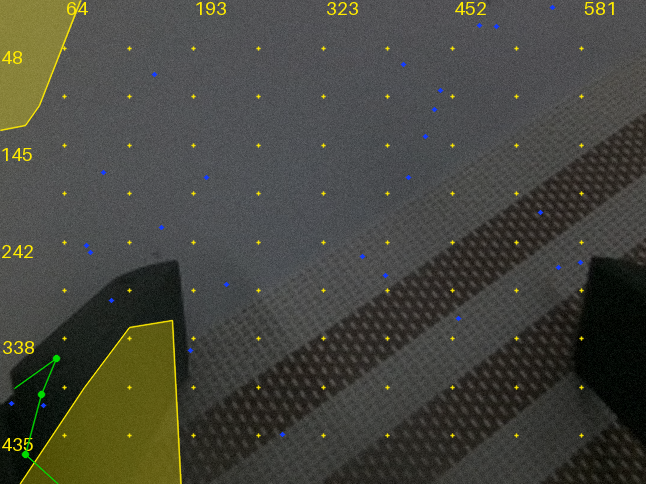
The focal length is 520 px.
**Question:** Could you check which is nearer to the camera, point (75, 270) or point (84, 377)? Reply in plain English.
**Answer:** Point (84, 377) is closer.

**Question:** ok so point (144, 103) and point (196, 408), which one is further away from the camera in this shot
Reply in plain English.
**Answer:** The farther one is point (144, 103).

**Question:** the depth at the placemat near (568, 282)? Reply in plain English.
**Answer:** The camera is 10.8 cm from the placemat near (568, 282).

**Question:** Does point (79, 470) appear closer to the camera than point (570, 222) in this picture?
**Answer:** yes

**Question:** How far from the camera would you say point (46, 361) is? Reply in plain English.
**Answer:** I'd say 6.3 cm.

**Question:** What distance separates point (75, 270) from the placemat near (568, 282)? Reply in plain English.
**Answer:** It comes to 10.6 cm.

